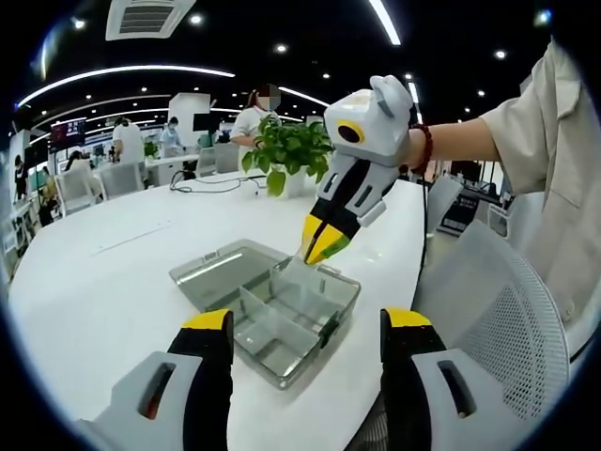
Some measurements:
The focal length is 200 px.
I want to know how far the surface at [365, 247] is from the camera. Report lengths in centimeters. 43.7 cm
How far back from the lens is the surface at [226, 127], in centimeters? 511.7 cm
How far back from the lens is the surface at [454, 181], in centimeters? 107.3 cm
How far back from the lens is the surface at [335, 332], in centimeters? 20.7 cm
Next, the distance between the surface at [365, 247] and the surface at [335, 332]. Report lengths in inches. 10.4 in
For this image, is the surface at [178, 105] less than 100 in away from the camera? no
